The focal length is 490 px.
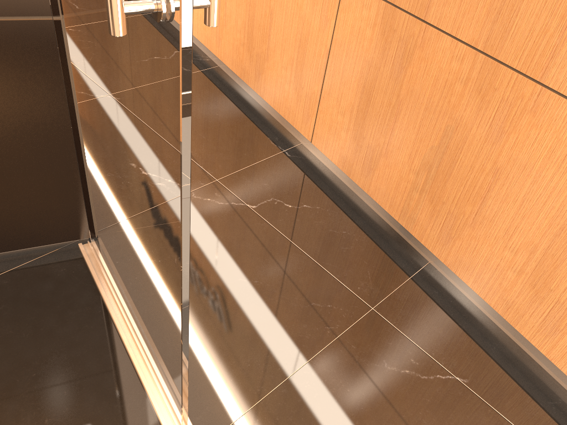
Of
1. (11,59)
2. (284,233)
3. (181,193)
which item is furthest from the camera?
(284,233)

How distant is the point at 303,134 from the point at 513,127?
4.03ft

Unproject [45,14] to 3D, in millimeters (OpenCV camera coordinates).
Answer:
(-670, -558, 1381)

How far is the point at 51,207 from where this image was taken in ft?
5.92

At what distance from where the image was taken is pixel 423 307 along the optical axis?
6.56 ft

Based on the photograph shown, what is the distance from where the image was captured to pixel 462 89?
5.72ft

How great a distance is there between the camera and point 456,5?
167cm

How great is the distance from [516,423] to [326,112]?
1.55m

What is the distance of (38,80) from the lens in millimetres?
1492

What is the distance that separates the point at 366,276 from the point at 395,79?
0.82 meters

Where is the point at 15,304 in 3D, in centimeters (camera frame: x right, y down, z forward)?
(-96, 33, 176)

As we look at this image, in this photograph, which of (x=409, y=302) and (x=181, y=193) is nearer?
(x=181, y=193)

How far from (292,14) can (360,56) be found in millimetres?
536

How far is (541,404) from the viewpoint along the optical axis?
1.74m

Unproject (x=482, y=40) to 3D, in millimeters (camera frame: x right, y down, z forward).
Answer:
(660, -570, 1629)

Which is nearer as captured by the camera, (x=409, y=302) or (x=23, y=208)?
(x=23, y=208)

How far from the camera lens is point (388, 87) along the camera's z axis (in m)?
2.04

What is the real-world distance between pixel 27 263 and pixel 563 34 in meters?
1.99

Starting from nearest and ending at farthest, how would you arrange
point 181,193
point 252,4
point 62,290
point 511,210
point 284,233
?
point 181,193
point 511,210
point 62,290
point 284,233
point 252,4

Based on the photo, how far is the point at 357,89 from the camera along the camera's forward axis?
2198 millimetres

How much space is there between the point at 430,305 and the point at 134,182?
137 centimetres

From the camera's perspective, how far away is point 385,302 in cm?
199

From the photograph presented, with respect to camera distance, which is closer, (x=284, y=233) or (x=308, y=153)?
(x=284, y=233)
